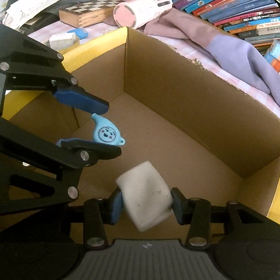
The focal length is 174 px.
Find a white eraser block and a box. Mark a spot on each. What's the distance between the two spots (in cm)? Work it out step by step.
White eraser block: pixel (145, 197), depth ≈ 12.9 cm
Box: pixel (198, 107), depth ≈ 19.7 cm
Difference in the image plane ≈ 10.8 cm
Depth difference = 19.7 - 12.9 = 6.8 cm
Straight-line distance = √(difference in the image plane² + depth difference²) = √(10.8² + 6.8²) = 12.8 cm
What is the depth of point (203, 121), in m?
0.208
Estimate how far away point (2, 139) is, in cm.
6.4
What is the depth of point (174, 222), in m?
0.192
